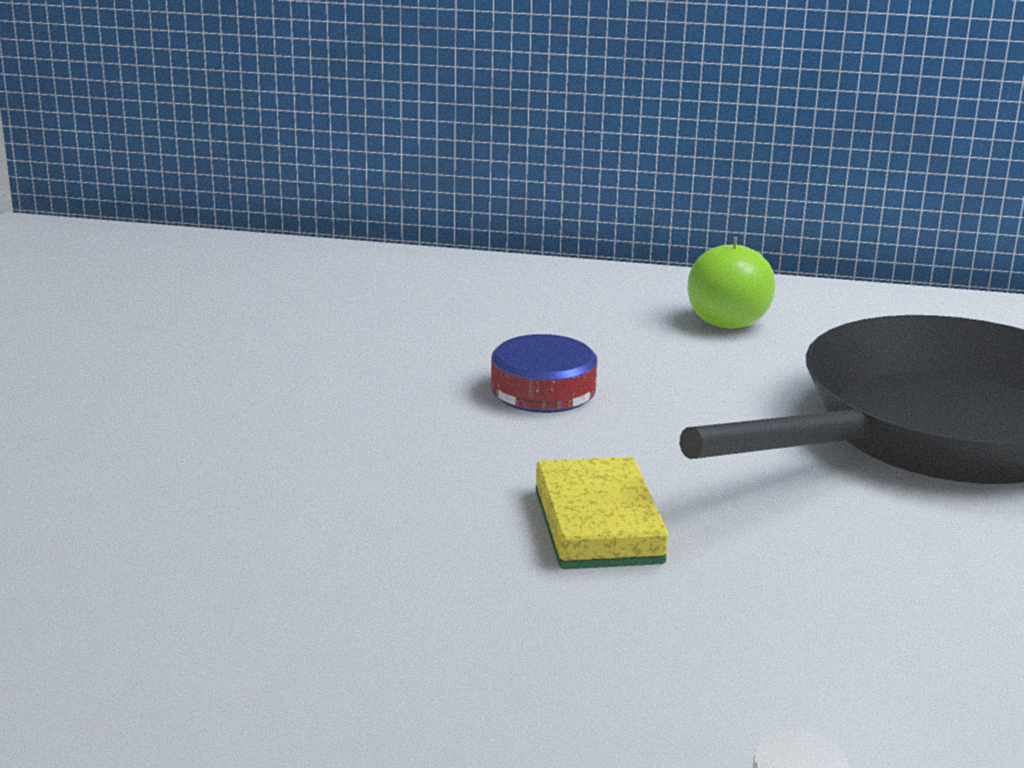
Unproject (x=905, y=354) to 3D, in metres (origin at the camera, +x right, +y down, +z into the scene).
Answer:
(0.329, -0.025, 1.240)

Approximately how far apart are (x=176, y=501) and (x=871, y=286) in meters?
0.733

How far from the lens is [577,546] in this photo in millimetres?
944

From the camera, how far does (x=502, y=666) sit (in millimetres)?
854

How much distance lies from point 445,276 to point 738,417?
1.266ft

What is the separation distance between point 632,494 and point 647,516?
0.030 meters

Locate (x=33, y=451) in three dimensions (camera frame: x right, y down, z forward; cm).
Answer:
(-35.0, 4.9, 108.3)

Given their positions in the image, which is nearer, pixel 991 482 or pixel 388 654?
pixel 388 654

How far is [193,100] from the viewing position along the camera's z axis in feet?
5.022

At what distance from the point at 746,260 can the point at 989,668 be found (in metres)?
0.515

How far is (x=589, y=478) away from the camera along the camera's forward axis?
1013 millimetres

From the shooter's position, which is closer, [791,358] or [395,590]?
[395,590]

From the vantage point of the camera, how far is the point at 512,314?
1347mm

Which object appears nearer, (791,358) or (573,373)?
(573,373)

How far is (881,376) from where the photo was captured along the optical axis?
4.036 ft

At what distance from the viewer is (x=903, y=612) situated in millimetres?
915

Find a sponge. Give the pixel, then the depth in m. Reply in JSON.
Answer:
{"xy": [600, 513], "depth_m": 0.970}

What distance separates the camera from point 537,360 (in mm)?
1167
